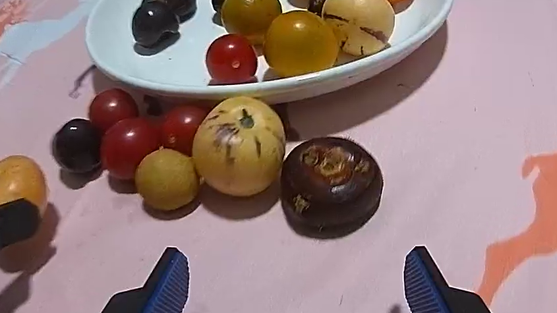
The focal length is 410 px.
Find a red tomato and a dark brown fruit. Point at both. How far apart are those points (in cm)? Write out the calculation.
Red tomato: at (128, 140), depth ~ 17.8 cm
Dark brown fruit: at (329, 178), depth ~ 15.7 cm
Difference across the image ~ 9.3 cm
Depth difference = 17.8 - 15.7 = 2.1 cm
Total distance = sqrt(difference across the image**2 + depth difference**2) = sqrt(9.3**2 + 2.1**2) = 9.5 cm
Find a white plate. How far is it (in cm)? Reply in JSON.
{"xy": [176, 71], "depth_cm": 24.0}
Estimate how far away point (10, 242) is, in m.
0.137
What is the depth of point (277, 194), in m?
0.179
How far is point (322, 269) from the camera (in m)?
0.153
